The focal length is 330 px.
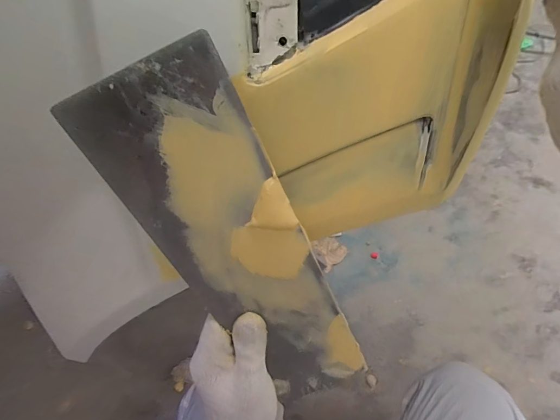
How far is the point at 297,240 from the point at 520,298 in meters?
1.05

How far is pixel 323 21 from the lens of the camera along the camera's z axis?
0.818ft

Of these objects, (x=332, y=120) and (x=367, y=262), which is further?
(x=367, y=262)

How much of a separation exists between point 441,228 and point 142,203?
1.15 metres

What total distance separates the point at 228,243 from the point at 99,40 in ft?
0.51

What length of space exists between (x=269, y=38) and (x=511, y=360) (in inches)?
42.37

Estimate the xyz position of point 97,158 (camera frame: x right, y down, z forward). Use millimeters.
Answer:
(-109, -31, 200)

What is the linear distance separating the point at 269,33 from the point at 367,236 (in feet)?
3.26

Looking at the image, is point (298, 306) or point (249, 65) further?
point (298, 306)

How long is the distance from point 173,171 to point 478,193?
4.385 ft

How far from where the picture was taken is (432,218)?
1.19 metres

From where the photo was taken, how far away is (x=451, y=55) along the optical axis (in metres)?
0.26

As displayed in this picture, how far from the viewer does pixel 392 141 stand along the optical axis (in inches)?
11.60

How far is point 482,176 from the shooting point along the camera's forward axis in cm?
126.1

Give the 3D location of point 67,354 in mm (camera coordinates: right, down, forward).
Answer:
(-252, 172, 398)

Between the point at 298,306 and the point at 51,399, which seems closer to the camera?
the point at 298,306

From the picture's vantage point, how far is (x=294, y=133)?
0.850 feet

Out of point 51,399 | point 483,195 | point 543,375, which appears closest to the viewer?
point 51,399

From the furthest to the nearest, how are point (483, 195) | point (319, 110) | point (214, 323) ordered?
point (483, 195) > point (214, 323) > point (319, 110)

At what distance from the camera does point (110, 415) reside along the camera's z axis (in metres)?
0.87

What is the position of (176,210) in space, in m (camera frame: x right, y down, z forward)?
(-0.071, 0.000, 0.228)

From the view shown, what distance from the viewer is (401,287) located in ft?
3.42

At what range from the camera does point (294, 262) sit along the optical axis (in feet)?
0.87
